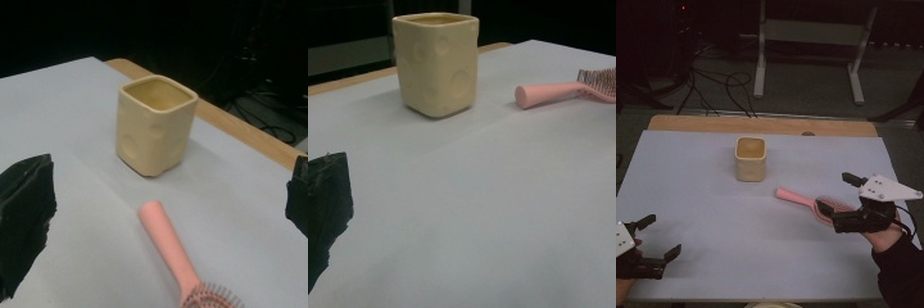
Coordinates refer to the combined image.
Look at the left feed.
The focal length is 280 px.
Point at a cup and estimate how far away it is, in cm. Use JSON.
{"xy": [154, 123], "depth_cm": 31.8}
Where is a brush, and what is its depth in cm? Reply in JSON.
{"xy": [172, 256], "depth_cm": 27.3}
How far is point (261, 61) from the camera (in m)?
1.794
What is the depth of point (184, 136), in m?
0.367
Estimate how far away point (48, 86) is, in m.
0.548
